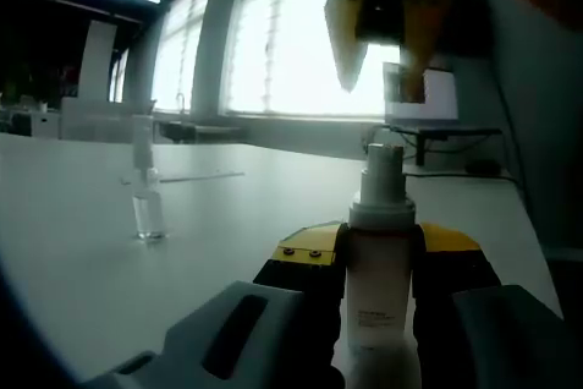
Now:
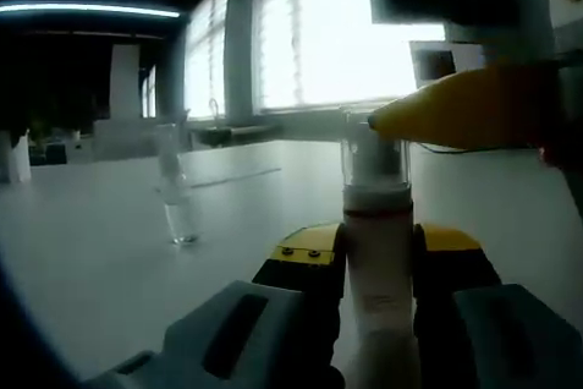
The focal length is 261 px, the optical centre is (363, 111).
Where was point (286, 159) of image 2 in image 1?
[251, 165]
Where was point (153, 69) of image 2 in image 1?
[126, 52]
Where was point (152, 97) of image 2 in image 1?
[120, 81]
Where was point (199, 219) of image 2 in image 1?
[167, 216]
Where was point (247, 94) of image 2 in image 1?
[215, 93]
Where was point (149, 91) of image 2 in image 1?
[119, 74]
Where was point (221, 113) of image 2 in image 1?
[187, 108]
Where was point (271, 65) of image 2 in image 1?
[243, 67]
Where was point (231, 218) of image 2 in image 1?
[197, 218]
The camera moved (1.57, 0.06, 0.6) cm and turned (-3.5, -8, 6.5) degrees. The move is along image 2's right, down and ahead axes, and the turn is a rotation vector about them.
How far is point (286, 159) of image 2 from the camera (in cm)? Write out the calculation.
Same point in image 1: (251, 165)
Lens distortion: too large to triangulate
Depth by eye ≈ 73.5 cm
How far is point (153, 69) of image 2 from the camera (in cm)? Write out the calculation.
Same point in image 1: (126, 52)
Lens distortion: too large to triangulate
Depth by eye ≈ 385.8 cm
